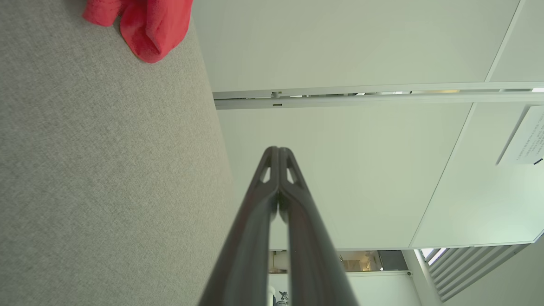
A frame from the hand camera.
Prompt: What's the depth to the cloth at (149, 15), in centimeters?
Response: 17.3 cm

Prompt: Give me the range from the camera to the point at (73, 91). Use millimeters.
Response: 152 mm

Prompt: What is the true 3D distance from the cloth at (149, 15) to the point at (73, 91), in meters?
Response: 0.083 m

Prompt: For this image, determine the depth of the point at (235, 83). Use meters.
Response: 0.804 m

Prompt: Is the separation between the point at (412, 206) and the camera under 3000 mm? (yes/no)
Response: yes

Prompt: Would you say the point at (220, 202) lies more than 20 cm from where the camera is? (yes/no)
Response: yes

